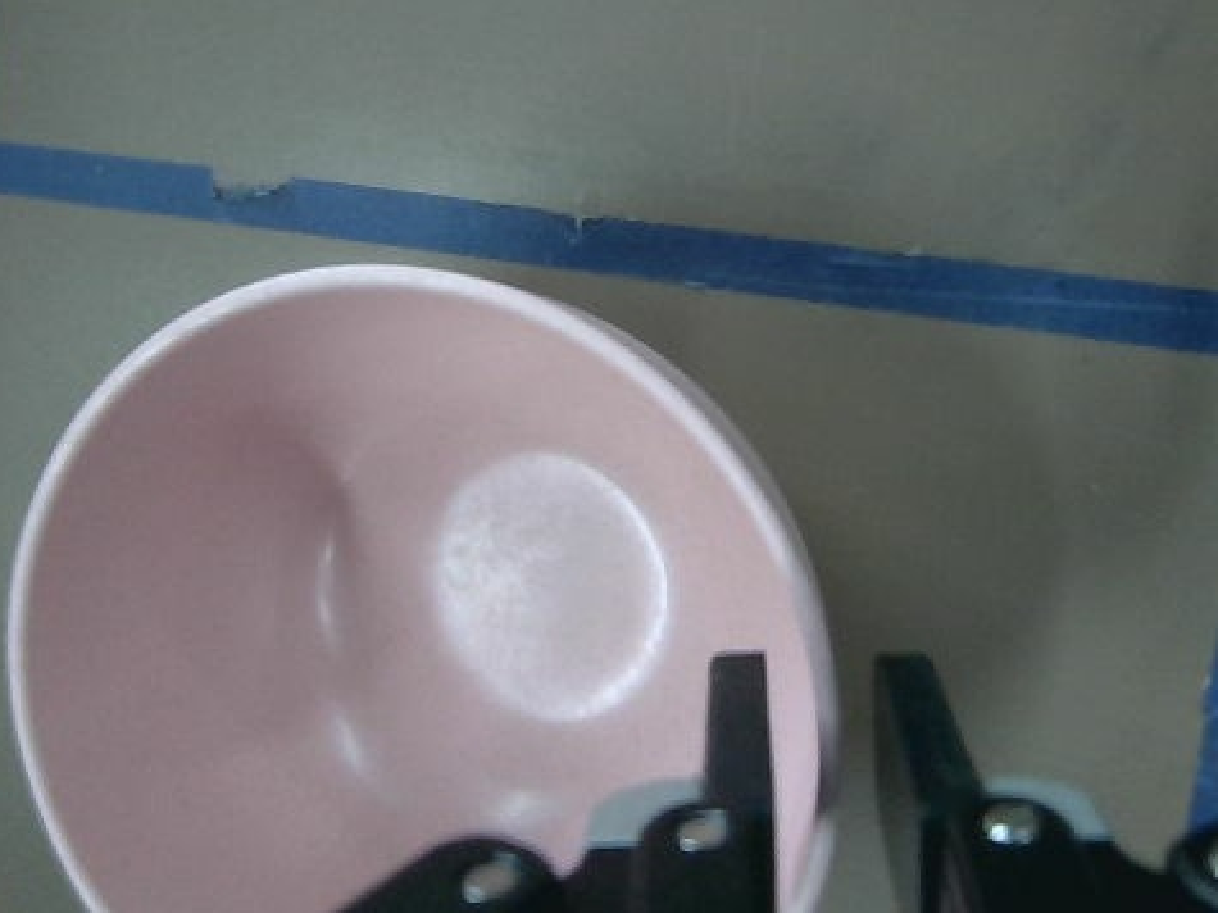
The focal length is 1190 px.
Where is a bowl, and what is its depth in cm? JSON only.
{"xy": [393, 555], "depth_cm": 20.9}
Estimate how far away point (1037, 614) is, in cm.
19.2
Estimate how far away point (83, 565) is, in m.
0.170
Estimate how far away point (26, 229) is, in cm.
22.7
